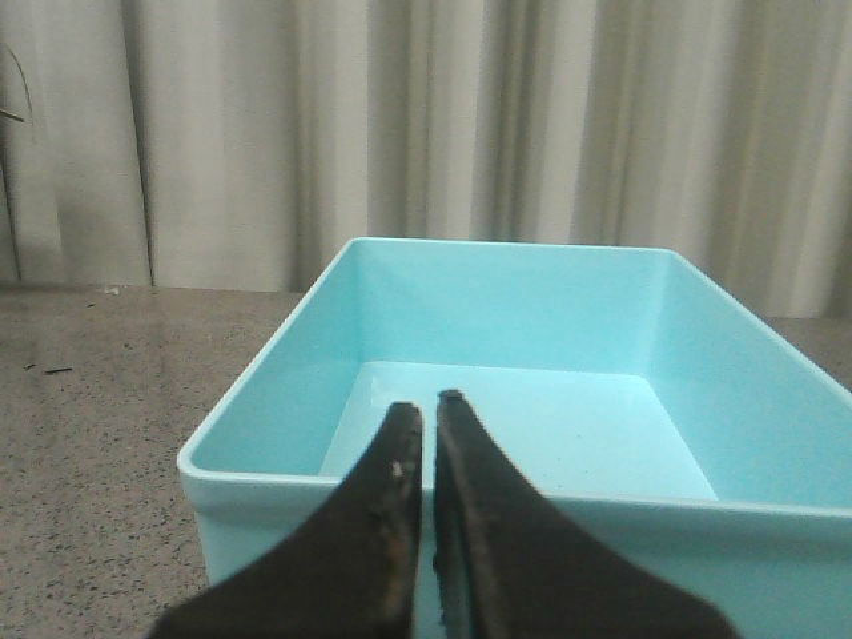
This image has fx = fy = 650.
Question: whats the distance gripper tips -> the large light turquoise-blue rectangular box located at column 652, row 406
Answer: Straight-line range from the fingertips to the large light turquoise-blue rectangular box located at column 652, row 406: 14.3 in.

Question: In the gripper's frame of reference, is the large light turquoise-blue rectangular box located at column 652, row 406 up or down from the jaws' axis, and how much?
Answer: The up/down offset of the large light turquoise-blue rectangular box located at column 652, row 406 from the tool axis, in the tool frame, is 6.1 in down.

